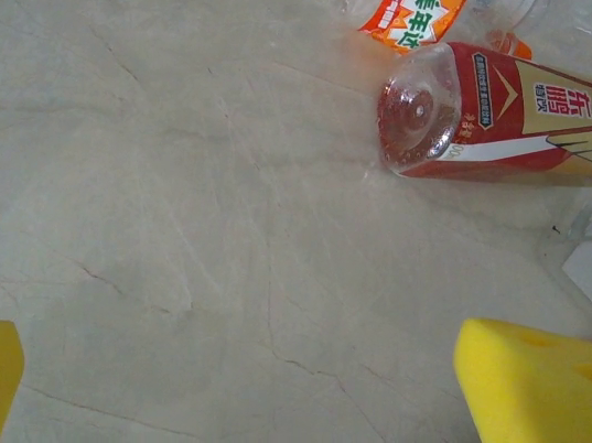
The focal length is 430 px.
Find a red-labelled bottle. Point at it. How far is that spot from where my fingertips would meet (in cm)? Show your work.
Where the fingertips would meet: at (237, 343), depth ≈ 9.3 cm
Red-labelled bottle: at (488, 129), depth ≈ 19.9 cm
Forward = object depth − fingertip depth = 19.9 − 9.3 = 10.6 cm
Right of the fingertips ≈ 11.7 cm
Down from the fingertips ≈ -5.9 cm
Total distance = √(forward² + right² + down²) = √(10.6² + 11.7² + (-5.9)²) = 16.9 cm
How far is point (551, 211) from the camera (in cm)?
28.0
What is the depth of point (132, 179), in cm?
21.6
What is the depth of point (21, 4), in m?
0.222
